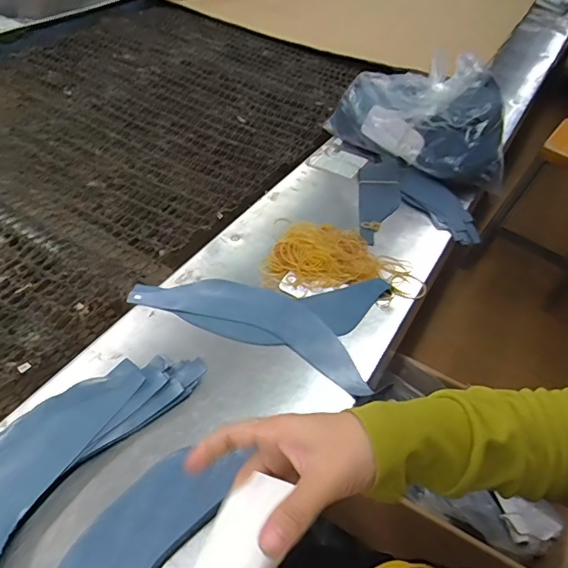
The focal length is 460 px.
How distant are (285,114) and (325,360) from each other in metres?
0.617

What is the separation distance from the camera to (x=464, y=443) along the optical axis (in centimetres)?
31.0

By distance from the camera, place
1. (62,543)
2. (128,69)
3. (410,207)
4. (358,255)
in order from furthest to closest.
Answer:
(128,69), (410,207), (358,255), (62,543)

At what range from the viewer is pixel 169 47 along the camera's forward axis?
1.088 m

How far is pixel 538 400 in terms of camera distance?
35.7 cm

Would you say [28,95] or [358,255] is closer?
[358,255]

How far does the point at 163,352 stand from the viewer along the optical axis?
47.8cm

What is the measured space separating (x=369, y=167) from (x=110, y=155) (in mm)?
435

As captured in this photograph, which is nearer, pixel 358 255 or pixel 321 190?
pixel 358 255

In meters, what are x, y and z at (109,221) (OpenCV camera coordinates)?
(-0.250, -0.090, 0.658)

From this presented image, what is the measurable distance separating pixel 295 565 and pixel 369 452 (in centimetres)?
23.5

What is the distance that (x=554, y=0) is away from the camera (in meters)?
1.565

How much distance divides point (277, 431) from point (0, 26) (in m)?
1.154

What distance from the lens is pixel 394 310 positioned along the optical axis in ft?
1.834

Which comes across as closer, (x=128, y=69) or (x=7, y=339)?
(x=7, y=339)

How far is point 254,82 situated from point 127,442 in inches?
33.16

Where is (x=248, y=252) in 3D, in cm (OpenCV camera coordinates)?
(-4.6, -4.0, 59.4)

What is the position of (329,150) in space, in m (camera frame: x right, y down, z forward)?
(0.079, -0.230, 0.810)

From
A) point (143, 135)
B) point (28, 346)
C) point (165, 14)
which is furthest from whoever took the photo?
point (165, 14)

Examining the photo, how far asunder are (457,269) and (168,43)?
136.8 centimetres

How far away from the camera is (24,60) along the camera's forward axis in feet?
3.211

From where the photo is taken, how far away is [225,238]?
0.611m

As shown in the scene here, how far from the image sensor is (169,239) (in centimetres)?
63.9
